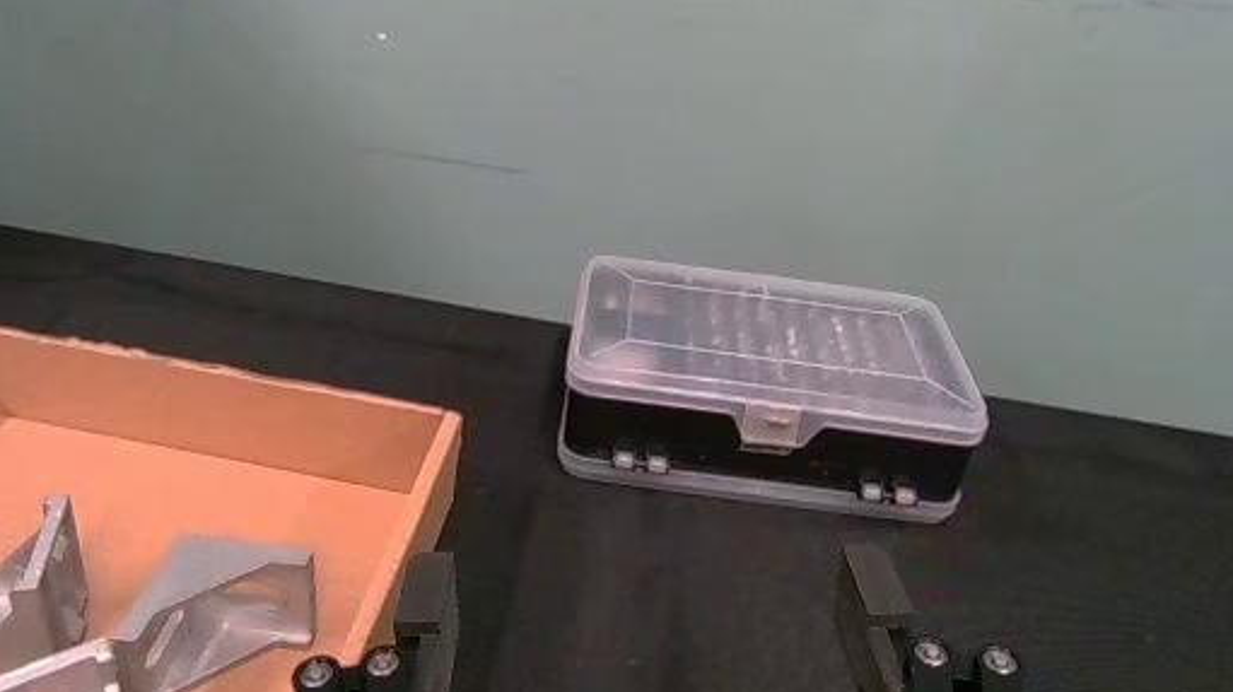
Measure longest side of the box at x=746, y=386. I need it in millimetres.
It measures roughly 155 millimetres.
